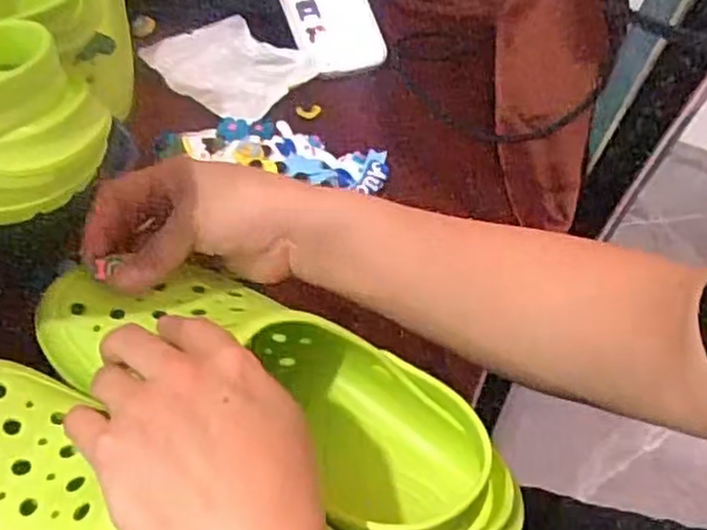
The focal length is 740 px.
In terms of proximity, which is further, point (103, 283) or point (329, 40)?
point (329, 40)

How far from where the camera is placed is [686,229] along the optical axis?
1.513 metres

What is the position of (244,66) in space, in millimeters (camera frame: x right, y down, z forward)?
(-100, -182, 667)

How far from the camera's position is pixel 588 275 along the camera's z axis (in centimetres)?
40.3

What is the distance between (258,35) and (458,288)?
419mm

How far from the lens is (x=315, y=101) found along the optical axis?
25.29 inches

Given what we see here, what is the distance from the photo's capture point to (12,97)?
299 mm

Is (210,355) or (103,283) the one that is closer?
(210,355)

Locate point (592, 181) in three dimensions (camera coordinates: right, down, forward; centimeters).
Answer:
(19.0, -6.7, 59.1)

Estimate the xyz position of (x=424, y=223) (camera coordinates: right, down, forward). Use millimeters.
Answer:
(40, -24, 414)

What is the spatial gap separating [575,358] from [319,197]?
6.40 inches

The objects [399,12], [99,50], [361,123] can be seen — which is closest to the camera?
[99,50]

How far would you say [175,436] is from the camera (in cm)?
29.0

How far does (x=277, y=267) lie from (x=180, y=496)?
0.159 metres

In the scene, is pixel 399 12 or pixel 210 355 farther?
pixel 399 12

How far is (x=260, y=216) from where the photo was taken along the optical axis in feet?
1.282

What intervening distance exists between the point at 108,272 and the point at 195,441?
15.4cm

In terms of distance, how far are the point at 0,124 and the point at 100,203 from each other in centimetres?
11.6

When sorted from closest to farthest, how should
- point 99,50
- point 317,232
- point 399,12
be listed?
point 317,232
point 99,50
point 399,12

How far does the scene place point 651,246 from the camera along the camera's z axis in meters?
1.507

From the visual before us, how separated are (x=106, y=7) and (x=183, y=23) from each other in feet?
0.531

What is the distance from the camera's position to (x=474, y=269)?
0.407 m

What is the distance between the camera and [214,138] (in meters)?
0.578
